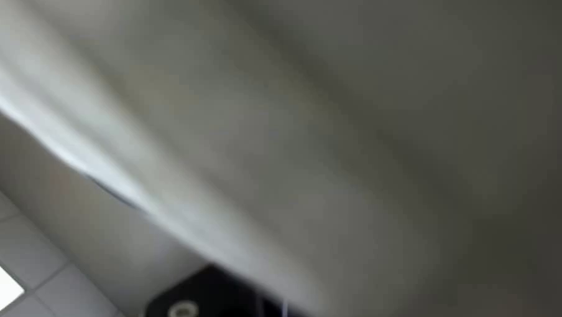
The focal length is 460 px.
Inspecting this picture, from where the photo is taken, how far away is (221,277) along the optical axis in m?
0.097

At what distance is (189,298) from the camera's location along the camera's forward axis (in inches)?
3.60

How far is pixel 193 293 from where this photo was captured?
93mm

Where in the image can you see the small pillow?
[258, 121]

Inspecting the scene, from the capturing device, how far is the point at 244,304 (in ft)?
0.298

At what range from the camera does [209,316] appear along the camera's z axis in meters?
0.087
